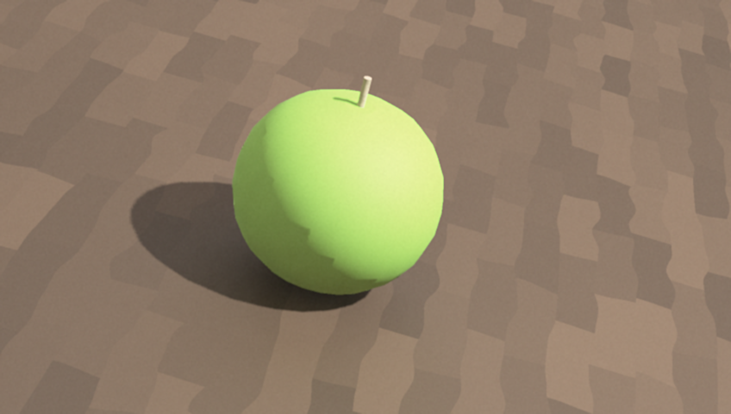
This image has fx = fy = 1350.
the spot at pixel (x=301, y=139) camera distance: 16.7 inches
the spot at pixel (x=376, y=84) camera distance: 24.1 inches
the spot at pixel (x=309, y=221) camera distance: 16.5 inches
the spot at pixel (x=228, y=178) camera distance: 20.0 inches
